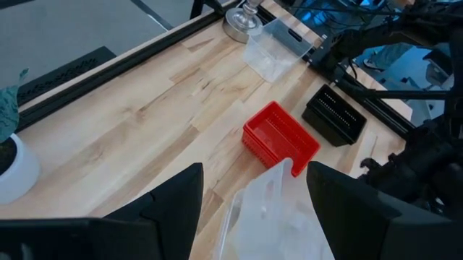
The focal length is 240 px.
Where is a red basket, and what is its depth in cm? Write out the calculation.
Pixel: (277, 139)
Opposite edges: (261, 160), (298, 123)
Span in pixels = √((298 - 261)² + (160 - 123)²) = 52 px
True span ≈ 12.6 cm
Depth = focal length × true span / span in pixels = 240 × 12.6 / 52 = 58.2 cm
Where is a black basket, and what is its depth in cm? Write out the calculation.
Pixel: (330, 115)
Opposite edges: (311, 99), (357, 139)
Span in pixels = √((357 - 311)² + (139 - 99)²) = 61 px
True span ≈ 15.6 cm
Depth = focal length × true span / span in pixels = 240 × 15.6 / 61 = 61.4 cm
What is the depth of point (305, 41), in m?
0.814
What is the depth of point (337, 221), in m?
0.080
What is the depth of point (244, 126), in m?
0.499
